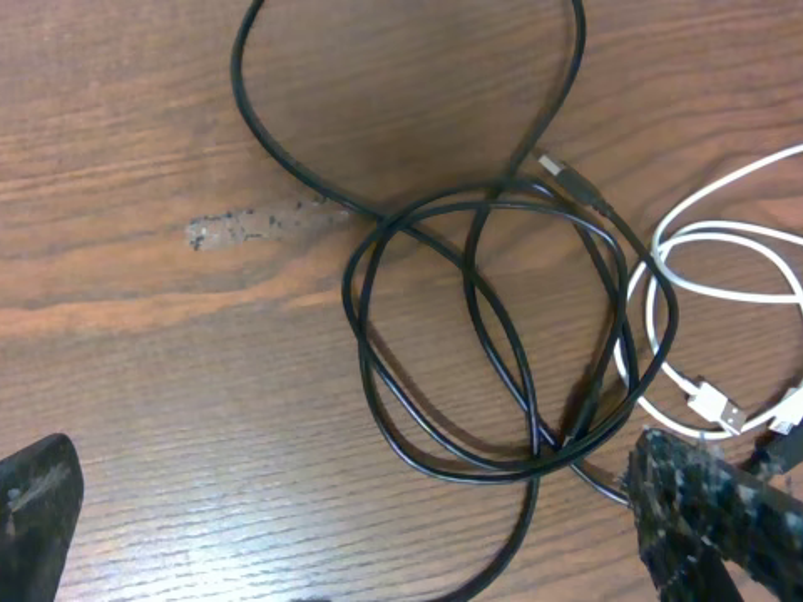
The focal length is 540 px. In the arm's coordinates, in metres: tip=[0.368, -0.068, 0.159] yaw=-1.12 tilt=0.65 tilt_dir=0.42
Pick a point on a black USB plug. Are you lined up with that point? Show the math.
Black USB plug: pixel (778, 454)
Going straight down, the gripper lands at: (338, 448)
Gap right in the image ≈ 0.206 m
Gap up in the image ≈ -0.003 m
Image right, in the arm's axes = (cos(yaw), sin(yaw)) = (cos(-1.12), sin(-1.12)) = (0.436, -0.900)
Image up, in the arm's axes = (-sin(yaw), cos(yaw)) = (0.900, 0.436)
Move = gap right × image right + gap up × image up = 0.206 × (0.436, -0.900) + (-0.003) × (0.900, 0.436) = (0.087, -0.187) m
Goal = tip + move = (0.368, -0.068) + (0.087, -0.187) = (0.455, -0.255) m
Length of the move = √(0.087² + (-0.187)²) = 0.206 m
Lined up (within 0.02 m)? 0.206 ≥ 0.02, so no
